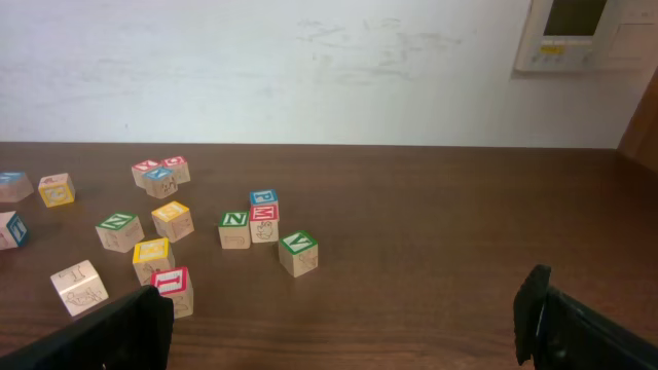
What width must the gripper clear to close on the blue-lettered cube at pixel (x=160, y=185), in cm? 4.0 centimetres
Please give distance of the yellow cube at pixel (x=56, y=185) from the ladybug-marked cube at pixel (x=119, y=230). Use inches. 6.5 inches
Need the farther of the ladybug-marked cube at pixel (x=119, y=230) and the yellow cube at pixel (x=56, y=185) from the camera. the yellow cube
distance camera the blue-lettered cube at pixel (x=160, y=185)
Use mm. 450 millimetres
